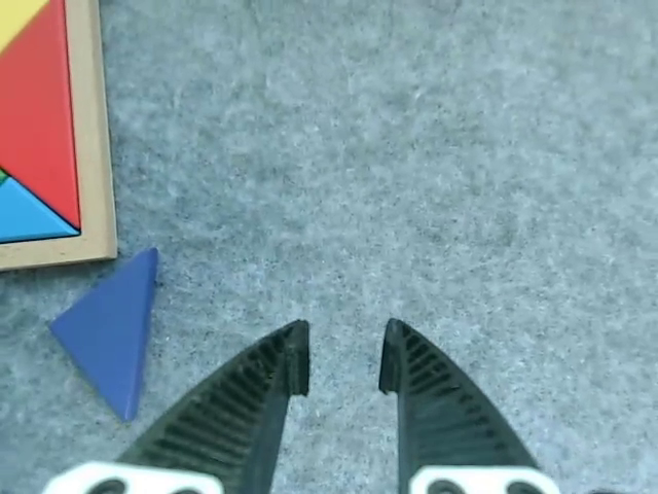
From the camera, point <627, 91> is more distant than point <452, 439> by 0.12 meters.
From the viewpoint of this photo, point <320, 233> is 0.19 meters away.
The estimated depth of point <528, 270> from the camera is 0.19 meters.
